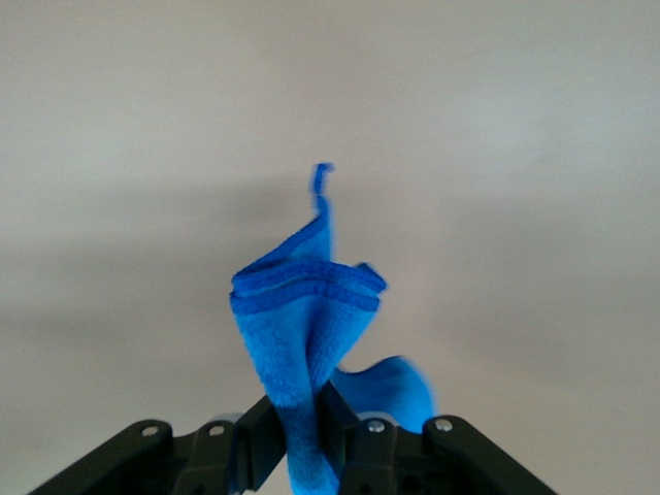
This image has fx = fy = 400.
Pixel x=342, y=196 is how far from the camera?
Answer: It's 39.7 centimeters away.
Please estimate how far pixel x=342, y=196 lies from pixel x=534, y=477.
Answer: The distance is about 32.8 centimeters.
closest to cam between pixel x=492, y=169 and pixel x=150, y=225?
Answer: It's pixel x=492, y=169.
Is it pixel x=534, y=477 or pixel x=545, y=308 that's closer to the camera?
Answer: Pixel x=534, y=477 is closest.
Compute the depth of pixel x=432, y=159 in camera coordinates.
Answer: Around 37.6 centimeters.
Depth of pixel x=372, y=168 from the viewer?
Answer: Roughly 38.7 centimeters from the viewpoint.
